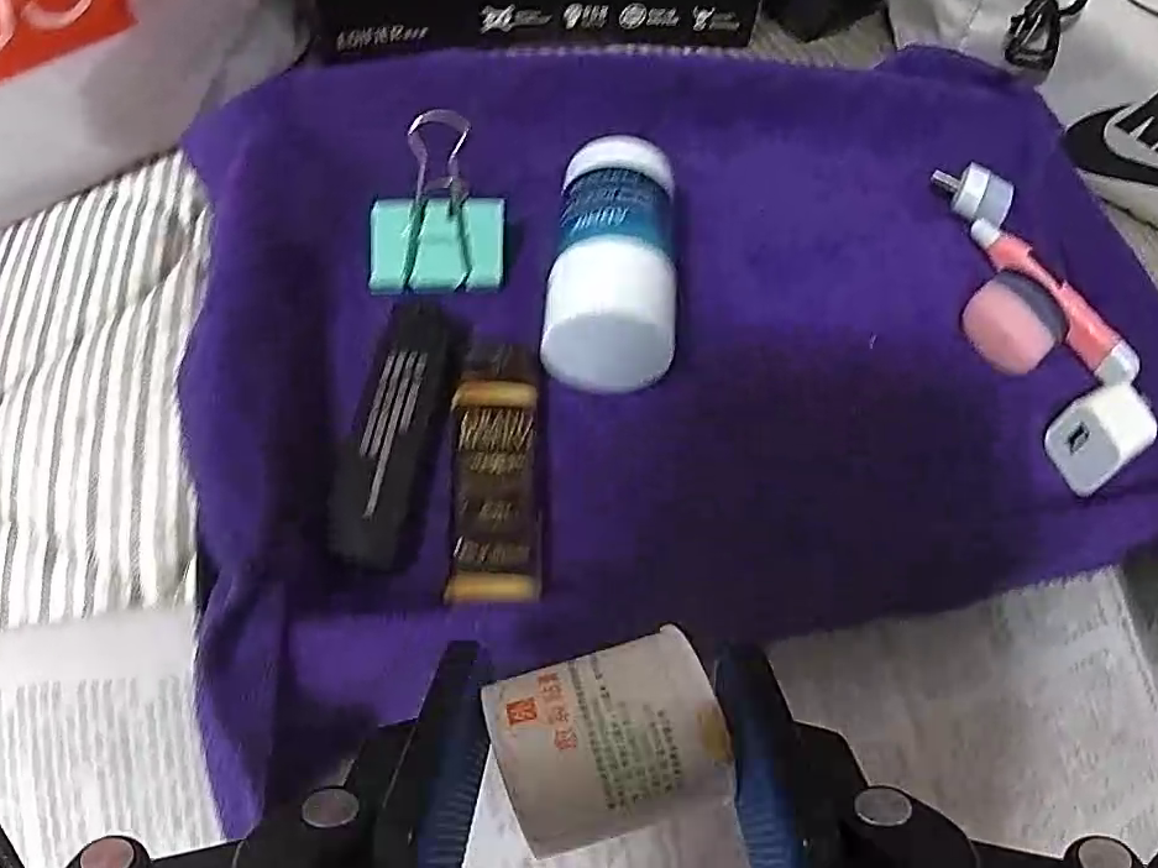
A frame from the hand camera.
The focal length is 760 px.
The image puts the white charger at a depth of 20.5 centimeters.
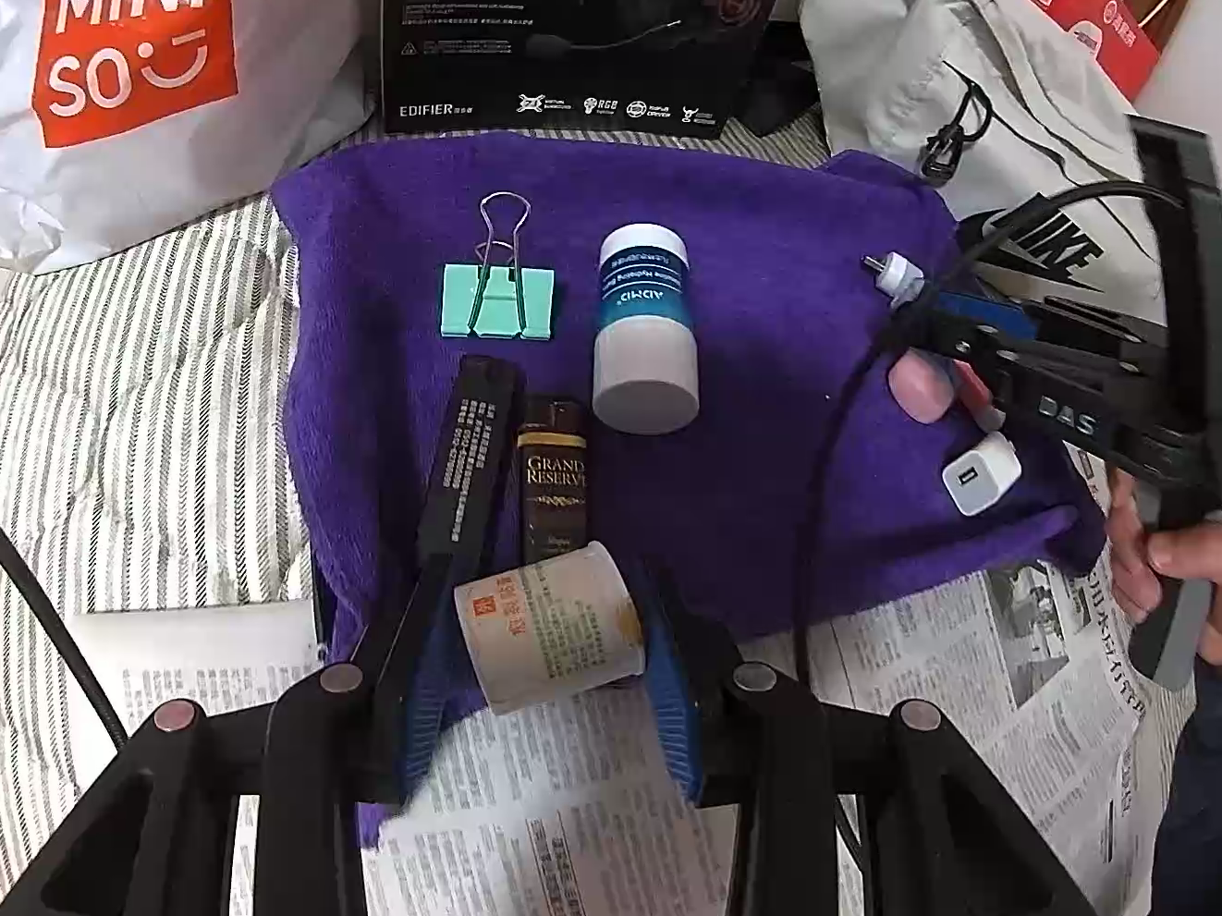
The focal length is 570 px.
The image puts the purple towel at a depth of 24.9 centimeters.
